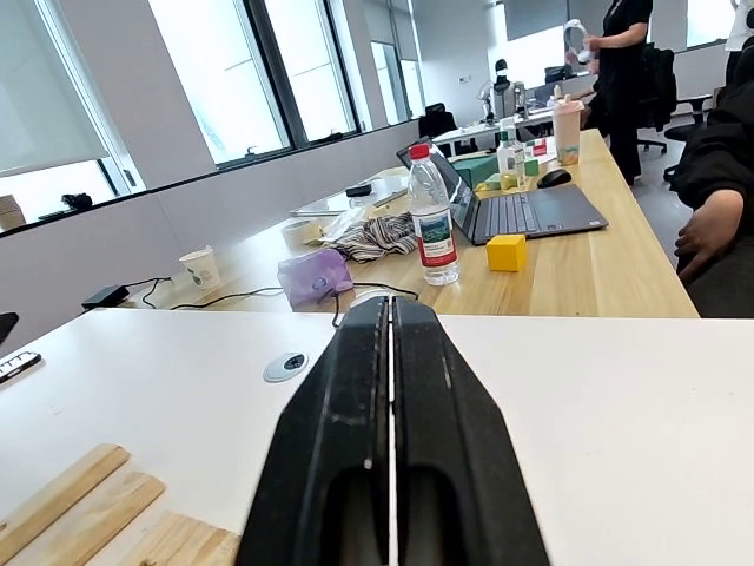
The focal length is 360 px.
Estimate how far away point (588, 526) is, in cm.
22.1
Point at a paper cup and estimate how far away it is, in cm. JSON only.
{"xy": [200, 265], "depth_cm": 86.1}
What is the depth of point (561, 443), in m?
0.274
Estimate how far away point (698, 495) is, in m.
0.219
